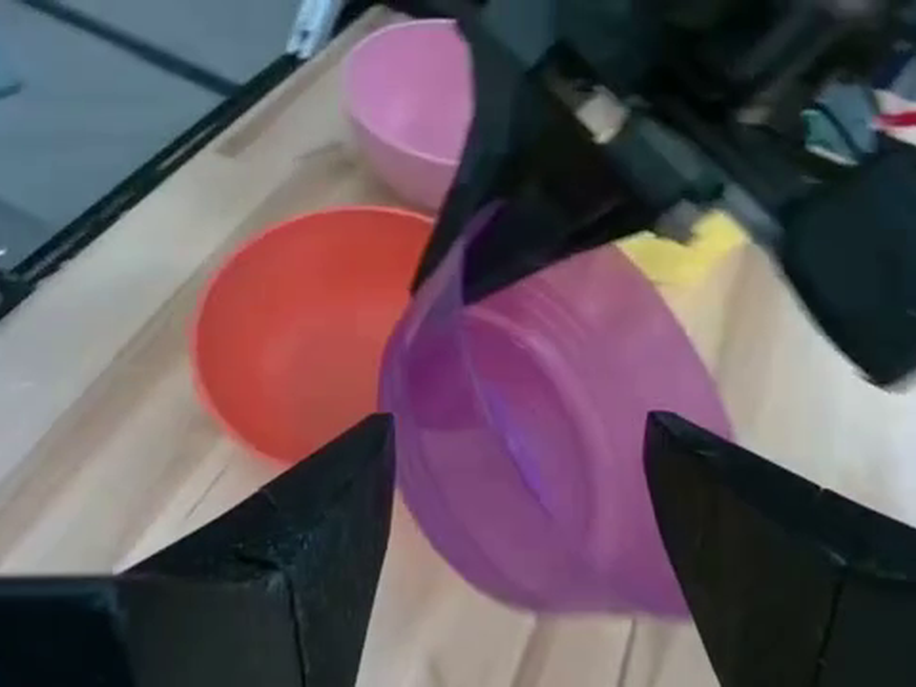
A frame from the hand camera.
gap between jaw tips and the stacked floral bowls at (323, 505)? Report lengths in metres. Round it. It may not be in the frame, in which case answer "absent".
absent
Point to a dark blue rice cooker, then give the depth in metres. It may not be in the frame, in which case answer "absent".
absent
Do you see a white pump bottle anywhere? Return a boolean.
false
